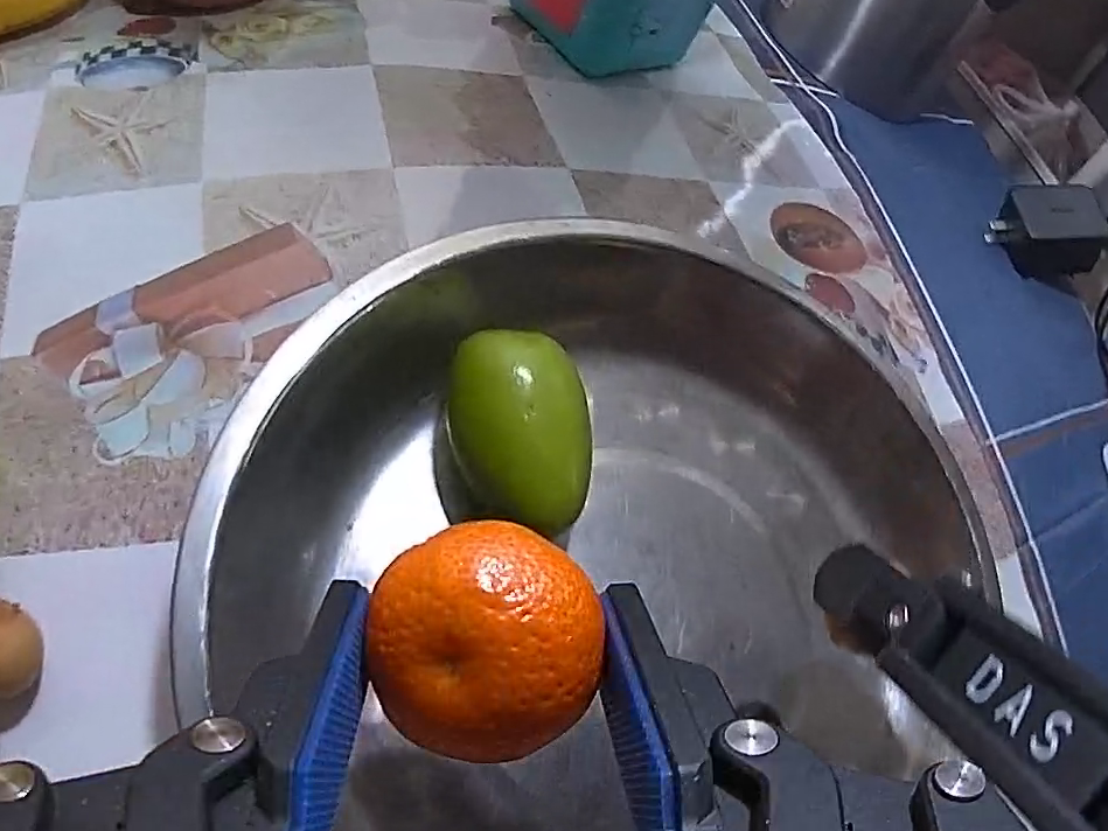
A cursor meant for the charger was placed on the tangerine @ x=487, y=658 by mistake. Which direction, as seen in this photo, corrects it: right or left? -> Right
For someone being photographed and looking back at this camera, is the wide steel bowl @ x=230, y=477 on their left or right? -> Right
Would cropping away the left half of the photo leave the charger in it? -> Yes
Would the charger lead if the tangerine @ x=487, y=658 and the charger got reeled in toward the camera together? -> No
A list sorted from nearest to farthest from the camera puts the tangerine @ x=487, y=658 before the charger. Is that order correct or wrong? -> Correct
